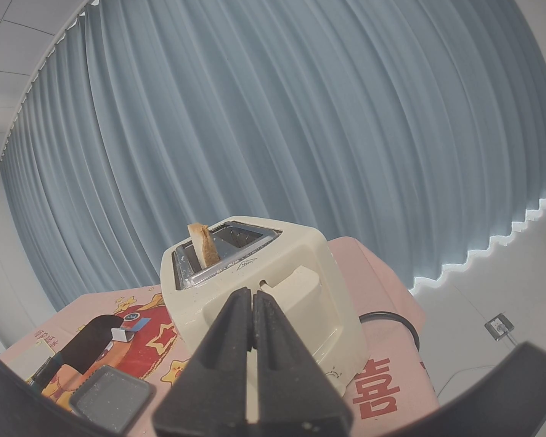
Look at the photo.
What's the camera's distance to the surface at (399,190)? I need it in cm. About 87.7 centimetres.
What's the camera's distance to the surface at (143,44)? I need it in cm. About 72.9 centimetres.
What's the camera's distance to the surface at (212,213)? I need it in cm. About 100.0 centimetres.
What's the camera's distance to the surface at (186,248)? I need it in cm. About 23.5 centimetres.
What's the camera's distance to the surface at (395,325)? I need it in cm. About 19.8 centimetres.
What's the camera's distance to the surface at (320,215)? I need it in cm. About 94.2 centimetres.
